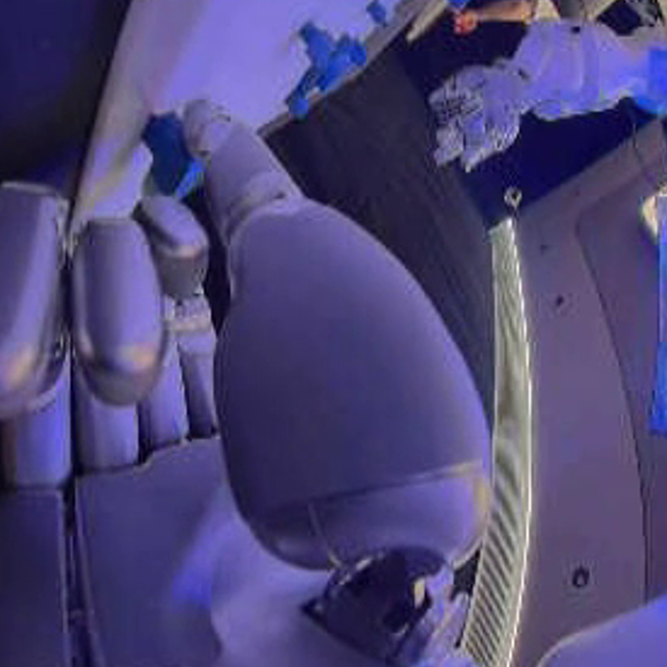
Is the surface at 505,442 nearer than 400 cm to the camera or not?
A. No
B. Yes
B. Yes

the depth at the surface at 251,20?
A. 4.1 cm
B. 1.3 cm
C. 2.3 cm
D. 7.3 cm
D. 7.3 cm

The surface at 90,44 — depth?
A. 9.3 cm
B. 5.0 cm
C. 17.1 cm
B. 5.0 cm

Give me the depth of the surface at 42,73.
A. 4.3 cm
B. 2.2 cm
C. 3.1 cm
A. 4.3 cm

farther from camera: the surface at 154,158 than the surface at 534,265?
A. No
B. Yes
A. No

